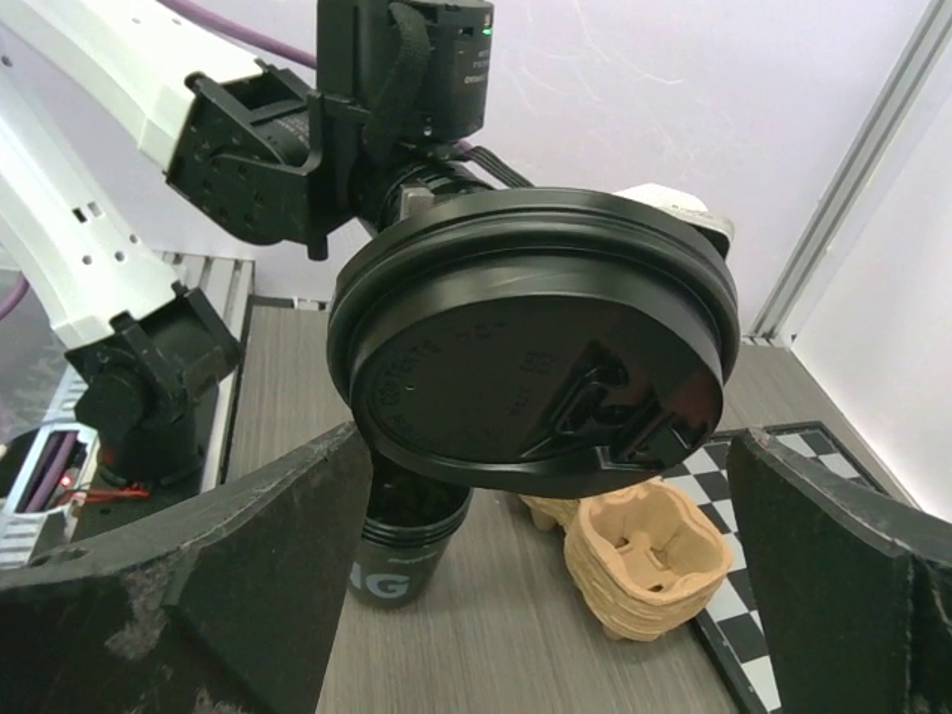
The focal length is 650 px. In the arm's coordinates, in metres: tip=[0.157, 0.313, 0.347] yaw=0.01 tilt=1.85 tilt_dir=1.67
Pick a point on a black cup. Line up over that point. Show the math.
Black cup: pixel (417, 509)
Going straight down, the gripper lands at: (547, 443)
Offset right in the picture ≈ -0.023 m
Offset up in the picture ≈ 0.205 m (as if seen from straight overhead; perspective puts the point's pixel below the landing spot)
Picture right, in the arm's axes = (cos(yaw), sin(yaw)) = (cos(0.01), sin(0.01)) = (1.000, 0.010)
Picture up, in the arm's axes = (-sin(yaw), cos(yaw)) = (-0.010, 1.000)
Move = offset right * picture right + offset up * picture up = -0.023 * (1.000, 0.010) + 0.205 * (-0.010, 1.000) = (-0.025, 0.205) m
Goal = tip + move = (0.157, 0.313) + (-0.025, 0.205) = (0.132, 0.518) m
Length of the move = sqrt((-0.025)^2 + 0.205^2) = 0.207 m
Lined up before moving (within 0.02 m)? 0.207 >= 0.02, so no
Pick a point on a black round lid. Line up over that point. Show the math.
Black round lid: pixel (534, 323)
Going straight down, the gripper lands at: (547, 443)
Offset right in the picture ≈ -0.012 m
Offset up in the picture ≈ -0.013 m (as if seen from straight overhead; perspective puts the point's pixel above the landing spot)
Picture right, in the arm's axes = (cos(yaw), sin(yaw)) = (cos(0.01), sin(0.01)) = (1.000, 0.010)
Picture up, in the arm's axes = (-sin(yaw), cos(yaw)) = (-0.010, 1.000)
Move = offset right * picture right + offset up * picture up = -0.012 * (1.000, 0.010) + (-0.013) * (-0.010, 1.000) = (-0.012, -0.013) m
Goal = tip + move = (0.157, 0.313) + (-0.012, -0.013) = (0.145, 0.300) m
Length of the move = sqrt((-0.012)^2 + (-0.013)^2) = 0.018 m
Lined up before moving (within 0.02 m)? 0.018 < 0.02, so yes
